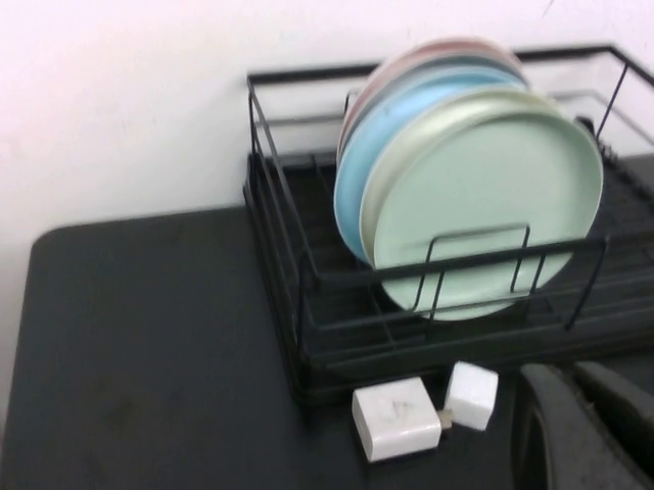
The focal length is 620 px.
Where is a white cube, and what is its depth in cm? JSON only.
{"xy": [471, 395], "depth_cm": 47.8}
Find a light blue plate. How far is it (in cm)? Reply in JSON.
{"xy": [434, 87], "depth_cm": 49.7}
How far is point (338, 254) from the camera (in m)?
0.630
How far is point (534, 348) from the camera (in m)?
0.534
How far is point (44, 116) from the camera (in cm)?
65.6
